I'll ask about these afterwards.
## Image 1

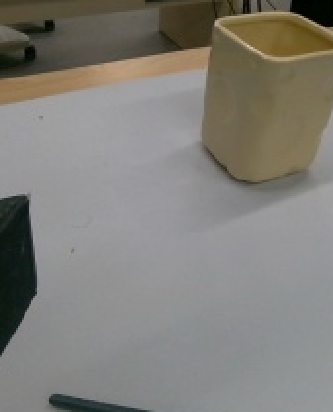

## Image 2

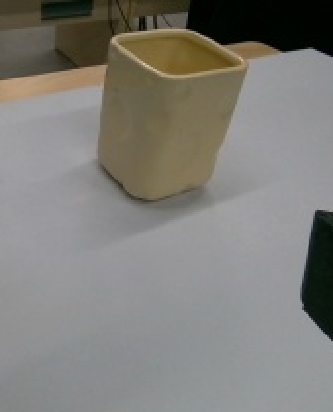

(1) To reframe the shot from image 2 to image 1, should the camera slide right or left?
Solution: Left.
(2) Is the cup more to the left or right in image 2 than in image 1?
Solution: Left.
